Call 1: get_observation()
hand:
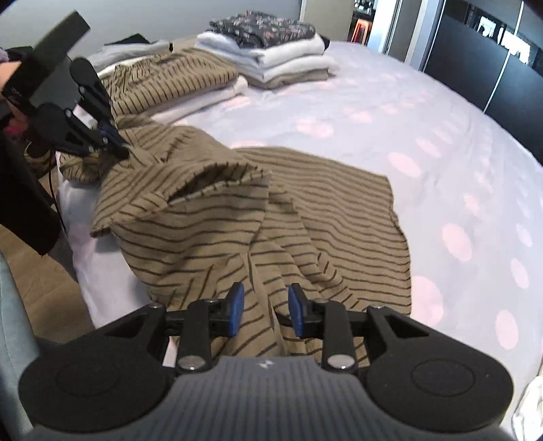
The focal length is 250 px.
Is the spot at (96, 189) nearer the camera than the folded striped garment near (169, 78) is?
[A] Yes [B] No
A
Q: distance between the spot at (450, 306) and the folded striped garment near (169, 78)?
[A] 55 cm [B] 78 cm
A
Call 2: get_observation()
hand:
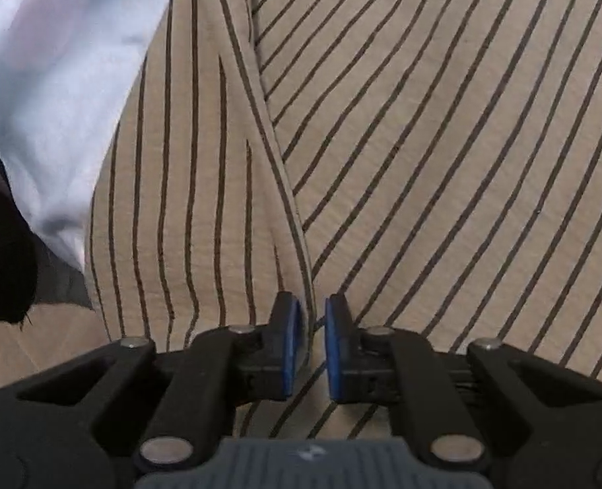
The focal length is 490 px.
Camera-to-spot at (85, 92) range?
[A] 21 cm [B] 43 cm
A
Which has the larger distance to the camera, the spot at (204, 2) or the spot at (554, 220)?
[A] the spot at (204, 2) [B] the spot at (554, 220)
A
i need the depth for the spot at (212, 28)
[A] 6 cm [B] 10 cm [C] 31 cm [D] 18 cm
D
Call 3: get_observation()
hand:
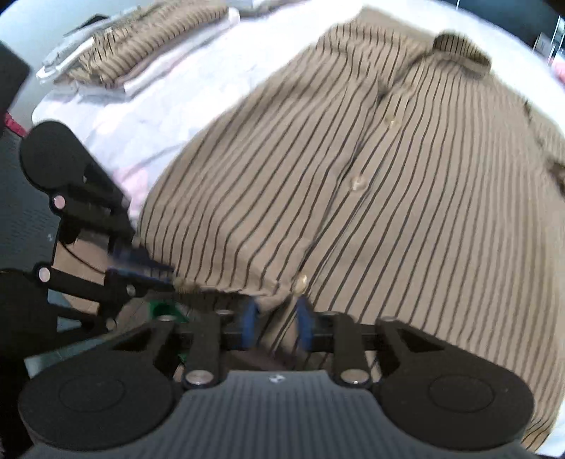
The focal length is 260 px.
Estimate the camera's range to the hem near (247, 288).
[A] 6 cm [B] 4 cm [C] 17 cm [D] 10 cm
C
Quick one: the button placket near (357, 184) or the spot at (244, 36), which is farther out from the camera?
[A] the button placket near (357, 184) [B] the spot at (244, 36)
B
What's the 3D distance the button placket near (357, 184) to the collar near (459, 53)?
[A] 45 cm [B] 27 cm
A
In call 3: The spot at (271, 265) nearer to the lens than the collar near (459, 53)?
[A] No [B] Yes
B
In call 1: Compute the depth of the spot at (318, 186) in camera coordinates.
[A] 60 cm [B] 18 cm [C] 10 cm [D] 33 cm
D
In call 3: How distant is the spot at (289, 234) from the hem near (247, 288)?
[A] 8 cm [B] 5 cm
B
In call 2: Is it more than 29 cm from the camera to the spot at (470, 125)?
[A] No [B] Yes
A
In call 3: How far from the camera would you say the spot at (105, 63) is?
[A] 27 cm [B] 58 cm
A
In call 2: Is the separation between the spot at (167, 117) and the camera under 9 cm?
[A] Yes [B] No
B
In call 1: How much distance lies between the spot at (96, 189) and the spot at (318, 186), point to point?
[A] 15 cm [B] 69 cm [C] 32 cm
C
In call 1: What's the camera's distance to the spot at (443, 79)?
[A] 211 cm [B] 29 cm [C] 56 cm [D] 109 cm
D
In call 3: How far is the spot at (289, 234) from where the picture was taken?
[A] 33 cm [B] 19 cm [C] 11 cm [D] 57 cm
B
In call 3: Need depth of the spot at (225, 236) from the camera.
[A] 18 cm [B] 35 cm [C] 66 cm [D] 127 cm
A
